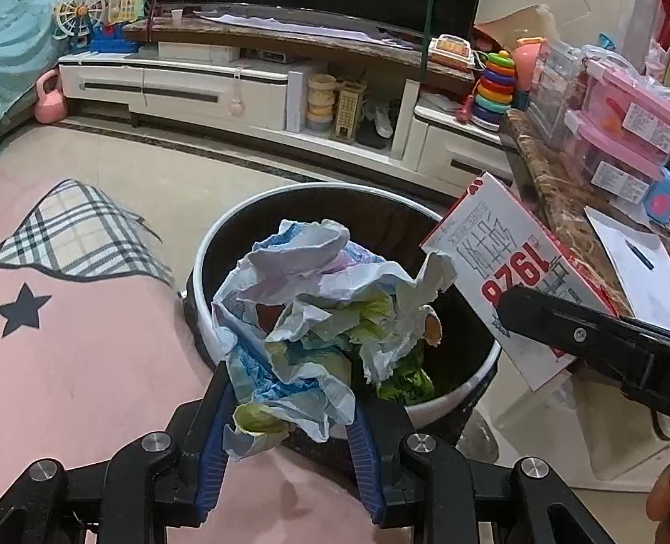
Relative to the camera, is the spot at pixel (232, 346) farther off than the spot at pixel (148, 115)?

No.

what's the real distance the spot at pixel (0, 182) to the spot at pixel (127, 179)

88.9 centimetres.

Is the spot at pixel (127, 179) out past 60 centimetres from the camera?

Yes.

